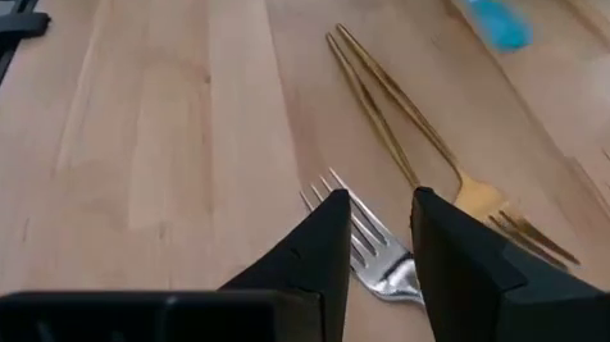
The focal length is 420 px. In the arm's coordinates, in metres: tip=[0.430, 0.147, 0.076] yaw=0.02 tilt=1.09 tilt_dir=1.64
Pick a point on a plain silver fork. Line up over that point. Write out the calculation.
Plain silver fork: pixel (368, 259)
Where the gripper would land: (391, 315)
Error right in the picture ~ -0.010 m
Error up in the picture ~ 0.023 m
Picture right, in the arm's axes = (cos(yaw), sin(yaw)) = (cos(0.02), sin(0.02)) = (1.000, 0.020)
Picture up, in the arm's axes = (-sin(yaw), cos(yaw)) = (-0.020, 1.000)
Move = error right * picture right + error up * picture up = -0.010 * (1.000, 0.020) + 0.023 * (-0.020, 1.000) = (-0.010, 0.023) m
New position = tip + move = (0.430, 0.147) + (-0.010, 0.023) = (0.420, 0.170) m
Distance to move = sqrt((-0.010)**2 + 0.023**2) = 0.025 m
Lined up already (within 0.02 m)? 0.025 >= 0.02, so no
